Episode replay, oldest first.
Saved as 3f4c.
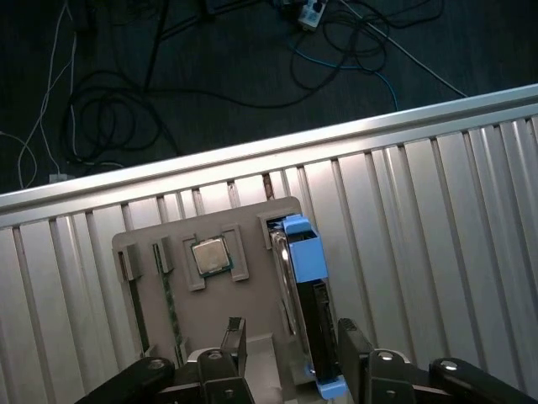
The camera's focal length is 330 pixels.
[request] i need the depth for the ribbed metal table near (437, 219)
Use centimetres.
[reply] Close to 38.1 cm.
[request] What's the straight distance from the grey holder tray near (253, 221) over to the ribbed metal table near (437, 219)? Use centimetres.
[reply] Around 21.2 cm, point to point.
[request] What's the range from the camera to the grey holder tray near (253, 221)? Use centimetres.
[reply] It's 36.2 cm away.
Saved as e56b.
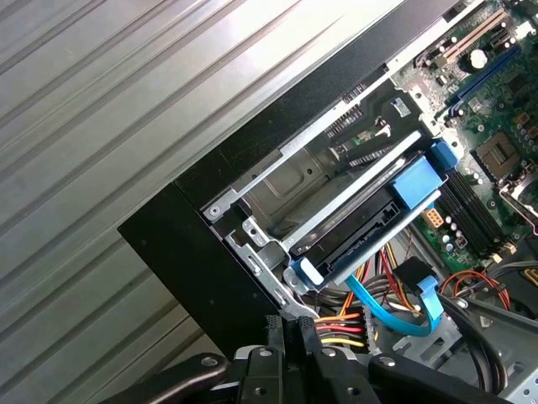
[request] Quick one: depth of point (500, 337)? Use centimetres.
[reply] It's about 27.4 cm away.
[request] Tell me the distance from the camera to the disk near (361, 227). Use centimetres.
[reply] Maybe 19.5 cm.
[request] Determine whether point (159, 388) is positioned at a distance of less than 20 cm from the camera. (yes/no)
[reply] Yes.
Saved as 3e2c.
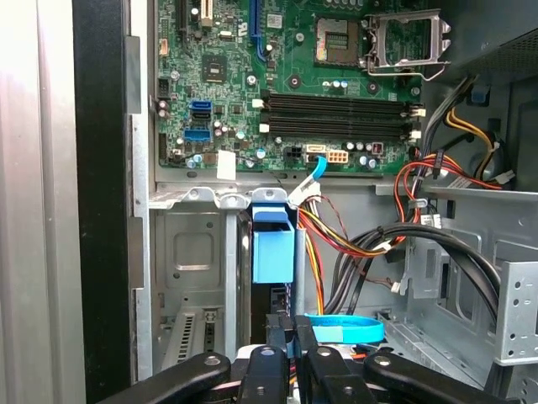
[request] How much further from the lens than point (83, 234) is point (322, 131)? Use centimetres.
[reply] Just about 16.7 cm.
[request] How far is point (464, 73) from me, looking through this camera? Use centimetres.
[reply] The camera is 30.2 cm from point (464, 73).
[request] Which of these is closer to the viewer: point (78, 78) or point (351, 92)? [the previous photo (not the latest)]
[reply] Point (351, 92) is closer to the camera.
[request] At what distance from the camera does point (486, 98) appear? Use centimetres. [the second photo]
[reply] That's 35.5 cm.
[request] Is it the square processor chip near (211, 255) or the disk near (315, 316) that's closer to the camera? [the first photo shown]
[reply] Should be the disk.
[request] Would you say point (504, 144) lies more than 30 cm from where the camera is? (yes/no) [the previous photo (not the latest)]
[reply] Yes.
